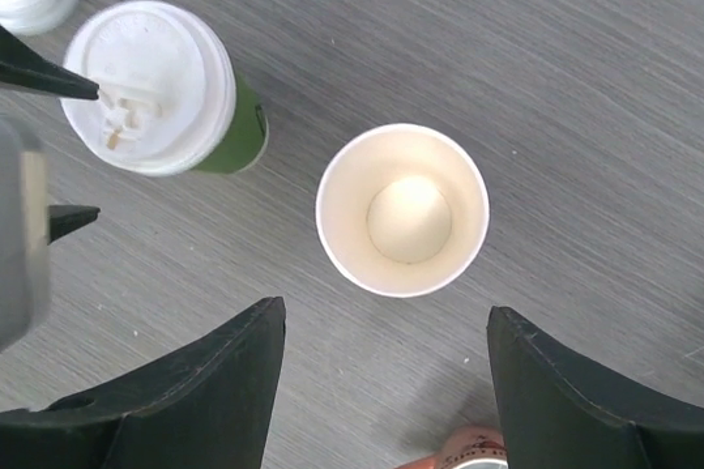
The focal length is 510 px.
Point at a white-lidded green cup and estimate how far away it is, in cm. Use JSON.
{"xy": [173, 113], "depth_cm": 26.0}
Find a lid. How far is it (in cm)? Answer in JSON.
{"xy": [135, 47], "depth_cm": 26.2}
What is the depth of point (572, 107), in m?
0.361
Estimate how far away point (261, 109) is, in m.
0.359
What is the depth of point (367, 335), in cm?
37.4
